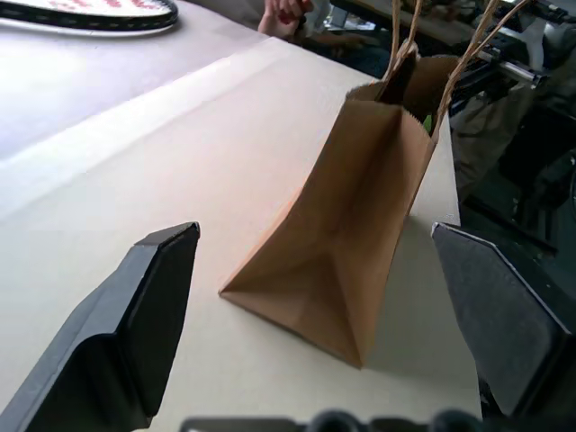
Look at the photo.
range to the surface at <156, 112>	34.4 cm.
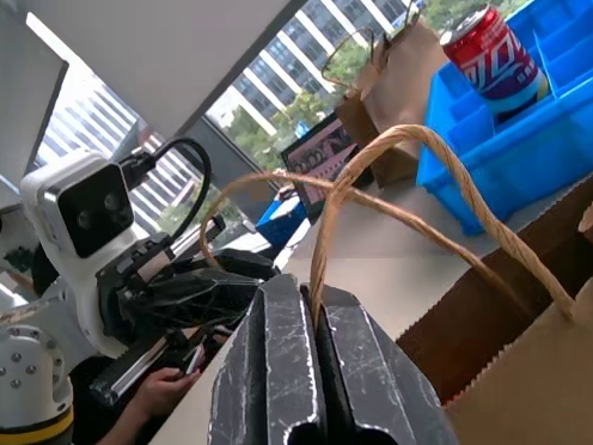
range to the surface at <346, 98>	65.0 cm.
